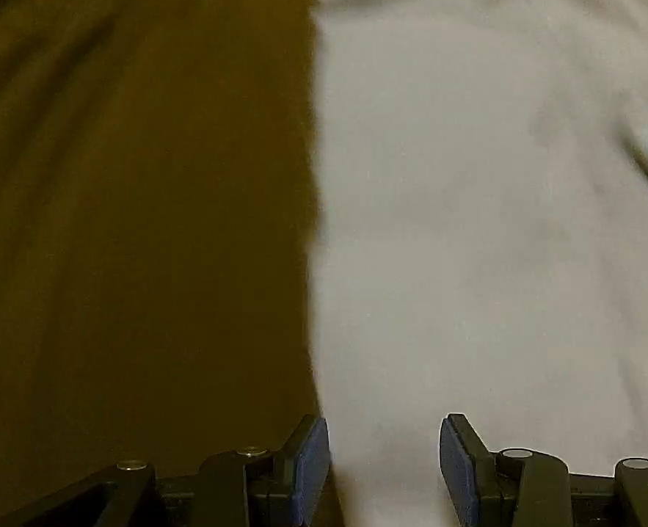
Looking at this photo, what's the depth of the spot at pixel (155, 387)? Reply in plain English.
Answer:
The distance from the camera to the spot at pixel (155, 387) is 19.5 centimetres.
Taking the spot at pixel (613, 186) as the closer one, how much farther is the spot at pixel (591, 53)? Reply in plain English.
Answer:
The spot at pixel (591, 53) sits deeper in the scene than the spot at pixel (613, 186), by 3.7 centimetres.
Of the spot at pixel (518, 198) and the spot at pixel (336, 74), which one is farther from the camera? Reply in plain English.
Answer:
Of the two, the spot at pixel (336, 74) and the spot at pixel (518, 198), the farther is the spot at pixel (336, 74).
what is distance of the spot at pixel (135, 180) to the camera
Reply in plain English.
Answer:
From where the picture was taken, the spot at pixel (135, 180) is about 23.5 centimetres away.
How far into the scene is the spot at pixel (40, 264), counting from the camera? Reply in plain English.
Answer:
The scene depth at the spot at pixel (40, 264) is 22.5 centimetres.
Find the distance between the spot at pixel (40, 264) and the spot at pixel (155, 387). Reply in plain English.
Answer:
In the real scene, the spot at pixel (40, 264) and the spot at pixel (155, 387) are separated by 8.6 centimetres, point to point.
